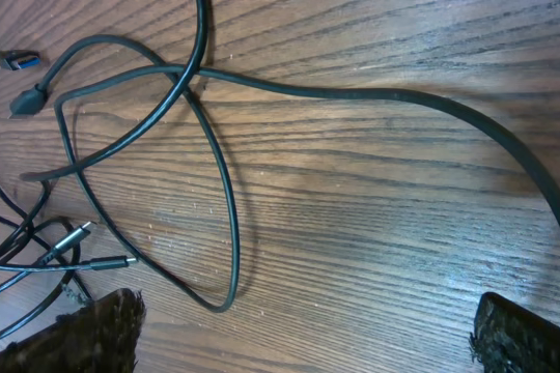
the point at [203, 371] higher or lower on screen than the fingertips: lower
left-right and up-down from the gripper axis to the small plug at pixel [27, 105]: left: 8 inches; up: 1 inch
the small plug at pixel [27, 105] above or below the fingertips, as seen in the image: above
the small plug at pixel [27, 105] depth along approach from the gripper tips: 7 inches
